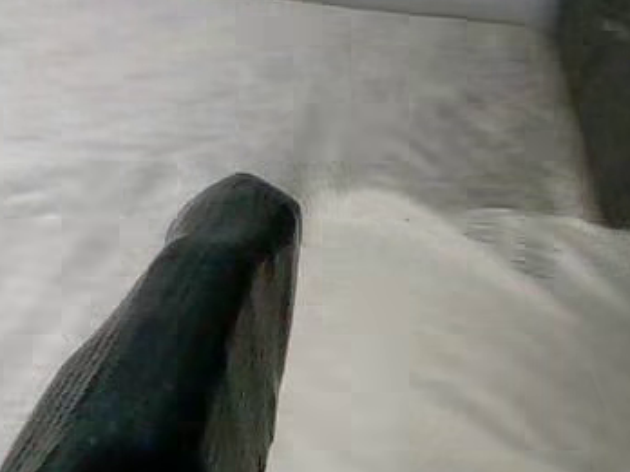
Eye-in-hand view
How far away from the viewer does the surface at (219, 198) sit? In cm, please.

Roughly 8.8cm.

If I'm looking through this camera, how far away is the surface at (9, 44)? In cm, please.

Looks like 105.8cm.

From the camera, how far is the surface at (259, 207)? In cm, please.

Its depth is about 8.7cm.

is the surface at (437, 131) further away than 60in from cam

no

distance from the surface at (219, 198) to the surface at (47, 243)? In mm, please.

Around 677mm.

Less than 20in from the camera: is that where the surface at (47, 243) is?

no

